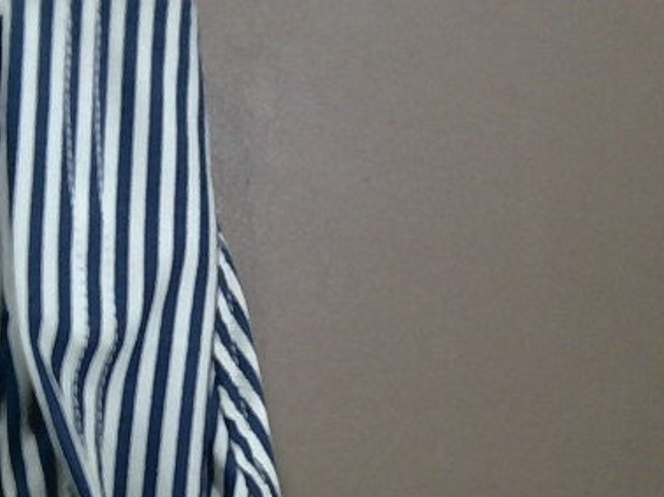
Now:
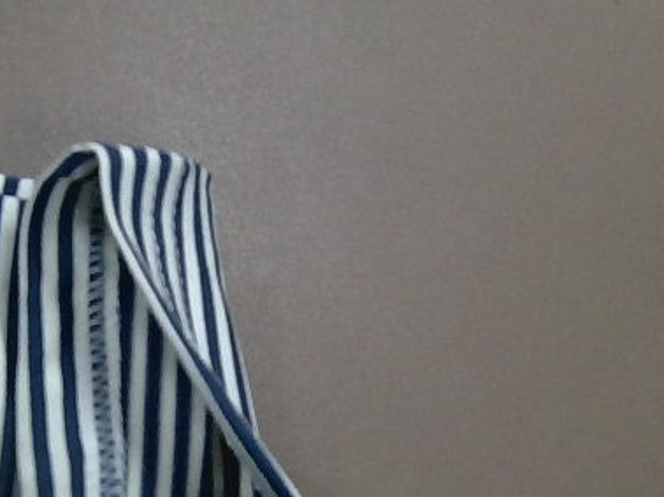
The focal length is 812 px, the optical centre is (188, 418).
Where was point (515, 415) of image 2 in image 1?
out of view
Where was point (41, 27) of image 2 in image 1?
out of view
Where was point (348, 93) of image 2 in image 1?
out of view
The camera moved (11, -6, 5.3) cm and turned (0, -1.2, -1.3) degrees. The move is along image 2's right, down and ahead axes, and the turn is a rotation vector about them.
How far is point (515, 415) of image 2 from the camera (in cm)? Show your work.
In image 1: out of view, so can't triangulate
Depth by eye ≈ 21.4 cm
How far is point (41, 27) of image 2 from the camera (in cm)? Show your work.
In image 1: out of view, so can't triangulate
Depth by eye ≈ 18.5 cm
